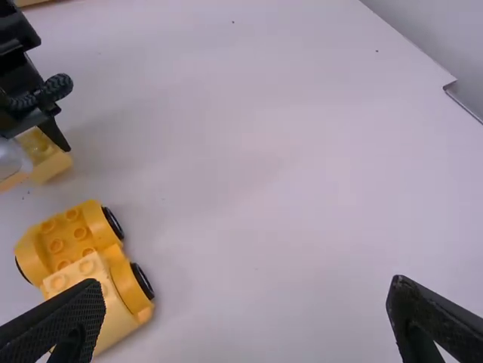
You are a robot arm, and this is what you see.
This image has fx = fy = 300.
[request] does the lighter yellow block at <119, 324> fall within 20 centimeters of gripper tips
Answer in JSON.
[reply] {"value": true}
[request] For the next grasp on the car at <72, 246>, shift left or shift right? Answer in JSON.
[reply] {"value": "left"}
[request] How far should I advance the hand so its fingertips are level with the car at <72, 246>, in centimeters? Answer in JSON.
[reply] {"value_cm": 8.6}
